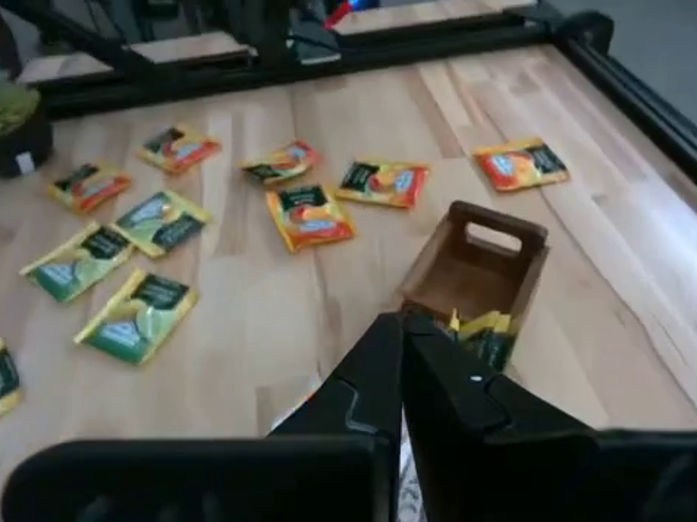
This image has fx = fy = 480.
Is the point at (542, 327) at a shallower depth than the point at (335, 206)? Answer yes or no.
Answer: Yes
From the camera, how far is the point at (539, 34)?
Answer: Roughly 0.617 meters
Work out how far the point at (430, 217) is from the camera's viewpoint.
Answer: Roughly 0.426 meters
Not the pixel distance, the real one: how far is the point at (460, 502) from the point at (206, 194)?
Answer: Roughly 0.447 meters
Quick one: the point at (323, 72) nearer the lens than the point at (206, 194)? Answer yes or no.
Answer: No
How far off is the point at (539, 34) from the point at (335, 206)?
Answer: Roughly 0.401 meters
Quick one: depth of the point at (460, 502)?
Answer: Roughly 0.068 meters
